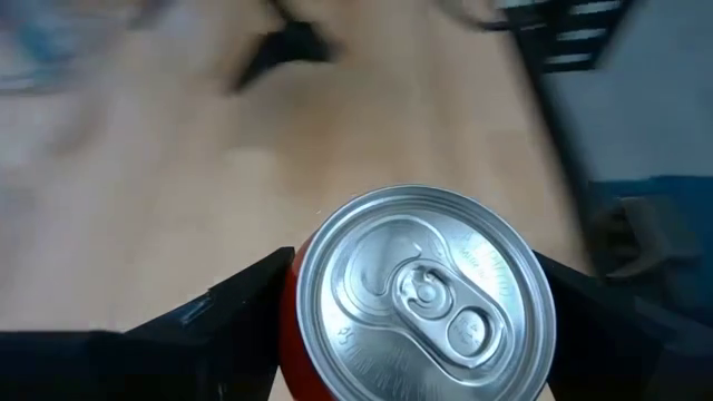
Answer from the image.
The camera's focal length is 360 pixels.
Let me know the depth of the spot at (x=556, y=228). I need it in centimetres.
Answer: The depth of the spot at (x=556, y=228) is 27.8 cm.
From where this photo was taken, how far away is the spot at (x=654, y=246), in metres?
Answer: The spot at (x=654, y=246) lies at roughly 0.208 m from the camera.
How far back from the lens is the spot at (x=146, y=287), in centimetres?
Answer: The z-distance from the camera to the spot at (x=146, y=287) is 26.6 cm.
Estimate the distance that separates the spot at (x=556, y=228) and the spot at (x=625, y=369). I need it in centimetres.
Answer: Going straight from the spot at (x=556, y=228) to the spot at (x=625, y=369) covers 24.1 cm.
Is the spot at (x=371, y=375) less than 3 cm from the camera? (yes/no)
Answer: No
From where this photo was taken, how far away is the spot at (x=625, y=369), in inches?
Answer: The spot at (x=625, y=369) lies at roughly 2.4 in from the camera.
